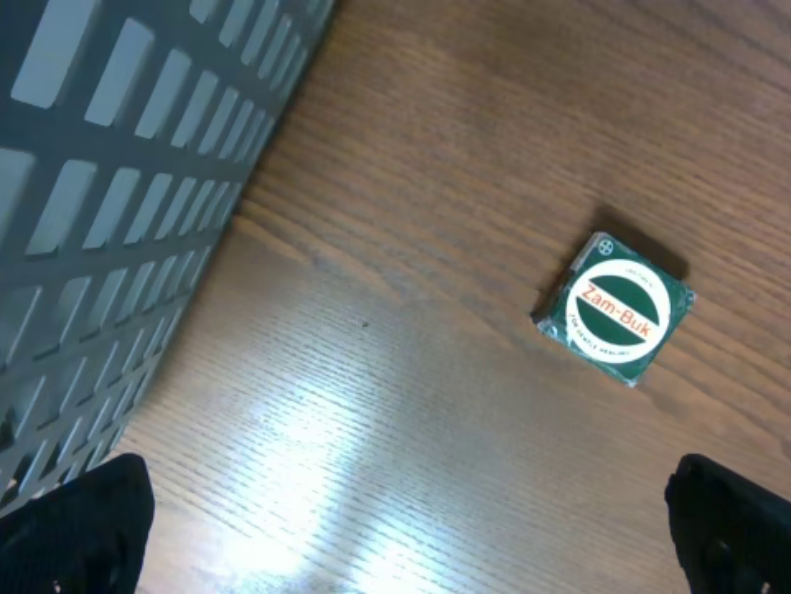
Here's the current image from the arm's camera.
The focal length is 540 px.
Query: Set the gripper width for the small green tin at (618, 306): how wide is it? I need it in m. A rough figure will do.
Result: 0.06m.
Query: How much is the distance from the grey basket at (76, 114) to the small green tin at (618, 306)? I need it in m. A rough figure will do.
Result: 0.26m.
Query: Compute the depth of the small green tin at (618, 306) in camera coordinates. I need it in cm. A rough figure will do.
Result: 29cm.
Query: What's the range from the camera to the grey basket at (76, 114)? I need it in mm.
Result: 123mm.
